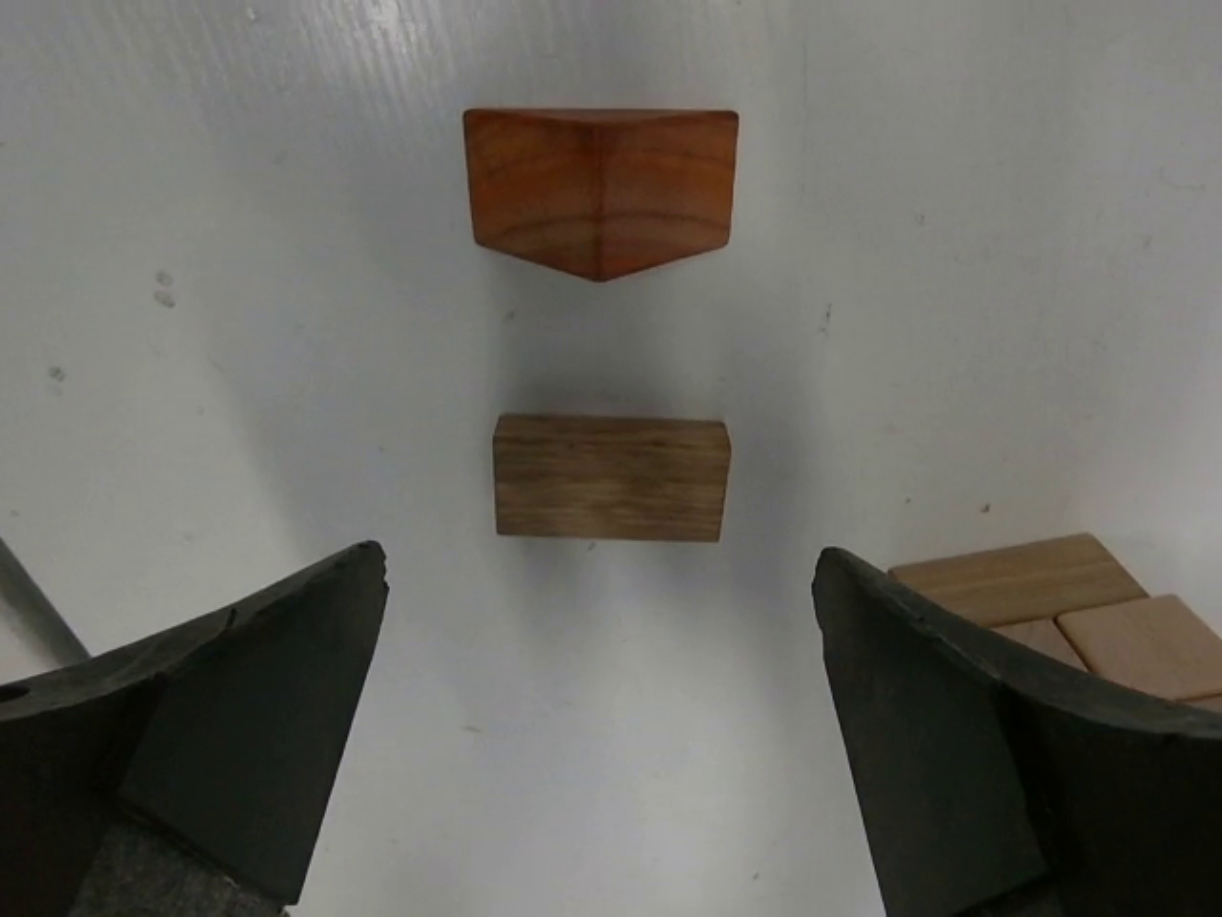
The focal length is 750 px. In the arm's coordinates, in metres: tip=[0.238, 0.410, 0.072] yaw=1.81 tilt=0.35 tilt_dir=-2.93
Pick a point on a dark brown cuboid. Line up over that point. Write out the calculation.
Dark brown cuboid: pixel (611, 480)
Where the gripper would land: (605, 444)
Offset right in the picture ~ 0.002 m
Offset up in the picture ~ -0.011 m
Picture right, in the arm's axes = (cos(yaw), sin(yaw)) = (cos(1.81), sin(1.81)) = (-0.237, 0.972)
Picture up, in the arm's axes = (-sin(yaw), cos(yaw)) = (-0.972, -0.237)
Move = offset right * picture right + offset up * picture up = 0.002 * (-0.237, 0.972) + (-0.011) * (-0.972, -0.237) = (0.010, 0.005) m
New position = tip + move = (0.238, 0.410) + (0.010, 0.005) = (0.248, 0.415) m
Length of the move = sqrt(0.010**2 + 0.005**2) = 0.011 m
Lined up before moving (within 0.02 m)? 0.011 < 0.02, so yes
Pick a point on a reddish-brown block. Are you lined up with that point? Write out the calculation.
Reddish-brown block: pixel (602, 191)
Where the gripper would land: (605, 444)
Offset right in the picture ~ 0.002 m
Offset up in the picture ~ 0.062 m
Picture right, in the arm's axes = (cos(yaw), sin(yaw)) = (cos(1.81), sin(1.81)) = (-0.237, 0.972)
Picture up, in the arm's axes = (-sin(yaw), cos(yaw)) = (-0.972, -0.237)
Move = offset right * picture right + offset up * picture up = 0.002 * (-0.237, 0.972) + 0.062 * (-0.972, -0.237) = (-0.061, -0.013) m
New position = tip + move = (0.238, 0.410) + (-0.061, -0.013) = (0.177, 0.397) m
Length of the move = sqrt((-0.061)**2 + (-0.013)**2) = 0.062 m
Lined up (within 0.02 m)? 0.062 >= 0.02, so no
